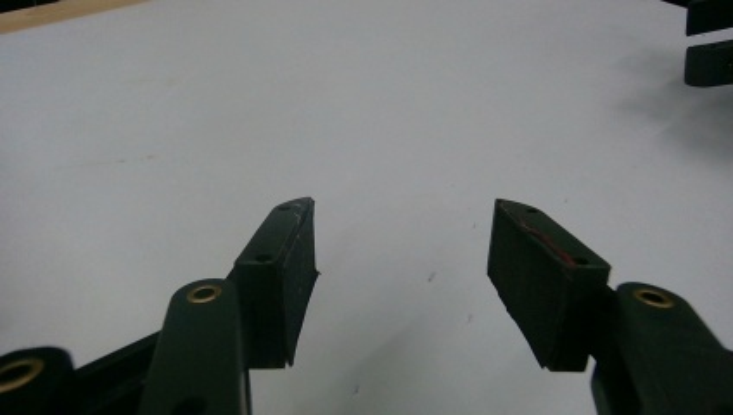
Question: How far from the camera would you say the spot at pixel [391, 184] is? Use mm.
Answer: About 190 mm from the camera.

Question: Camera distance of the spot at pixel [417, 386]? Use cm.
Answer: Maybe 12.9 cm.

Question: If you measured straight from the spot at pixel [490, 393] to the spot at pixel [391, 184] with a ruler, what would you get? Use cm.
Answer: My estimate is 10.2 cm.

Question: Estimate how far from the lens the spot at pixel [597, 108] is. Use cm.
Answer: 24.3 cm from the camera.

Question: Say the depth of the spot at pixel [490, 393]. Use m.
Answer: I'd estimate 0.129 m.

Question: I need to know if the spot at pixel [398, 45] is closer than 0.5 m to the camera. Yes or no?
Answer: yes

